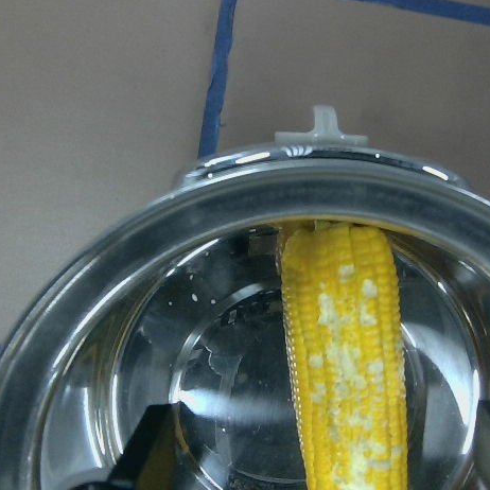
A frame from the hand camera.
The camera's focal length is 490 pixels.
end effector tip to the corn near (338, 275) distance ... 5.4 centimeters
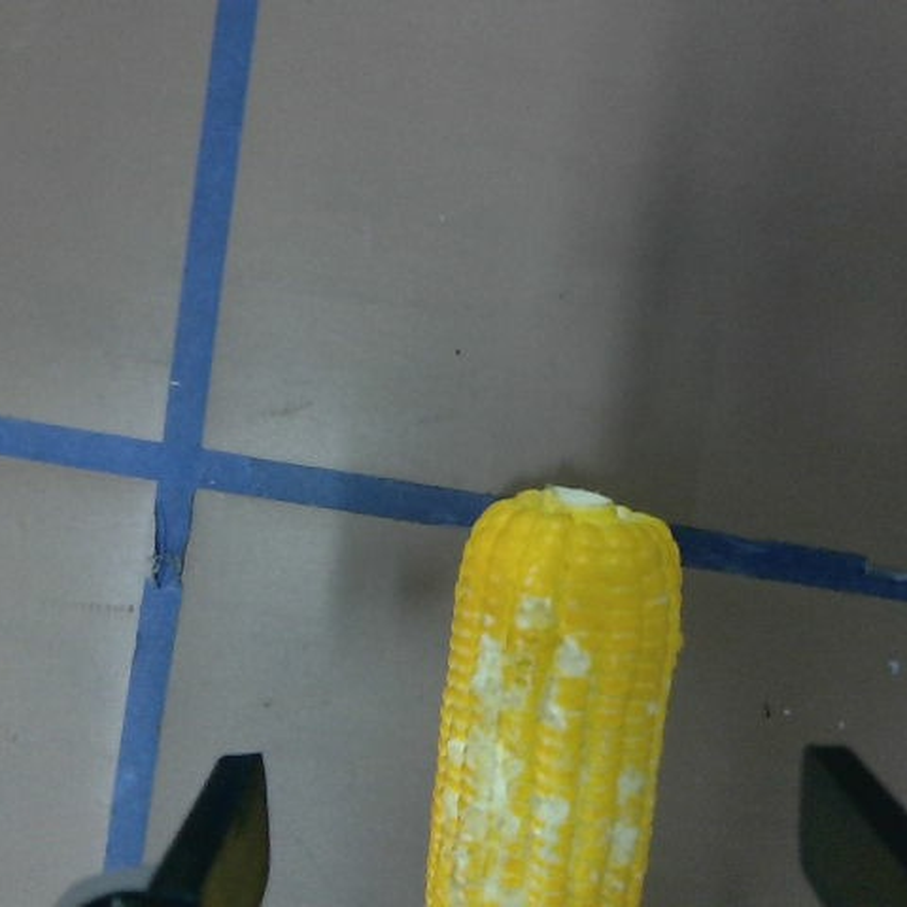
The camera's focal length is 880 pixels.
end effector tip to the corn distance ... 2.6 centimeters
